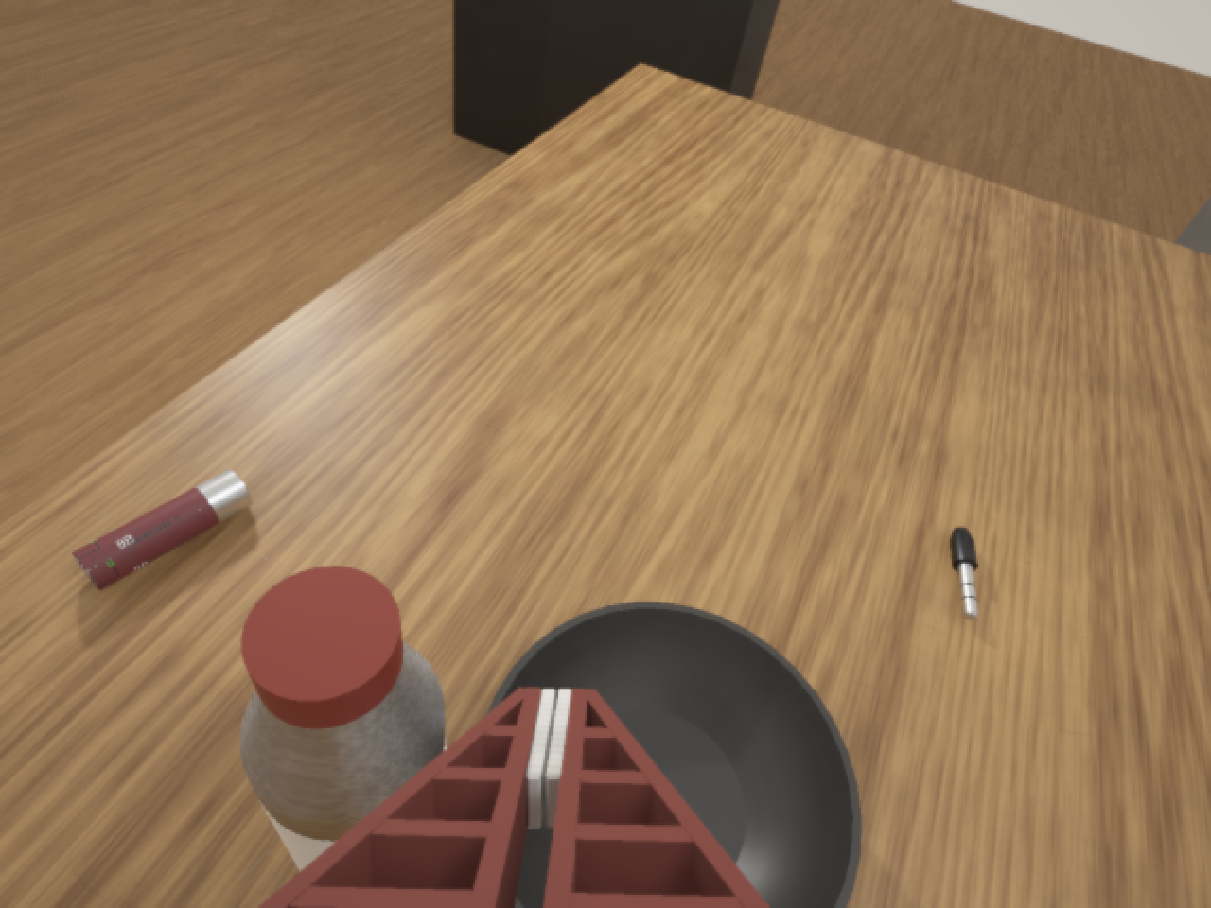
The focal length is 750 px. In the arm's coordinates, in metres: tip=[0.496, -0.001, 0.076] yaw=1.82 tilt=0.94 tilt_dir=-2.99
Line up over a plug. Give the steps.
Plug: at (965, 568)
Where the gripper would land if it went straight down: (518, 872)
Gap right in the image ≈ 0.203 m
Gap up in the image ≈ 0.148 m
Image right, in the arm's axes = (cos(yaw), sin(yaw)) = (cos(1.82), sin(1.82)) = (-0.247, 0.969)
Image up, in the arm's axes = (-sin(yaw), cos(yaw)) = (-0.969, -0.247)
Move = gap right × image right + gap up × image up = 0.203 × (-0.247, 0.969) + 0.148 × (-0.969, -0.247) = (-0.194, 0.160) m
Goal = tip + move = (0.496, -0.001) + (-0.194, 0.160) = (0.302, 0.159) m
Length of the move = √((-0.194)² + 0.160²) = 0.251 m
Lined up already (within 0.02 m)? 0.251 ≥ 0.02, so no
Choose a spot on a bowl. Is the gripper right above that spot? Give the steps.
Bowl: at (714, 742)
Where the gripper would land if it went straight down: (518, 872)
Gap right in the image ≈ 0.072 m
Gap up in the image ≈ 0.054 m
Image right, in the arm's axes = (cos(yaw), sin(yaw)) = (cos(1.82), sin(1.82)) = (-0.247, 0.969)
Image up, in the arm's axes = (-sin(yaw), cos(yaw)) = (-0.969, -0.247)
Move = gap right × image right + gap up × image up = 0.072 × (-0.247, 0.969) + 0.054 × (-0.969, -0.247) = (-0.070, 0.056) m
Goal = tip + move = (0.496, -0.001) + (-0.070, 0.056) = (0.426, 0.055) m
Length of the move = √((-0.070)² + 0.056²) = 0.090 m
Lined up (within 0.02 m)? 0.090 ≥ 0.02, so no
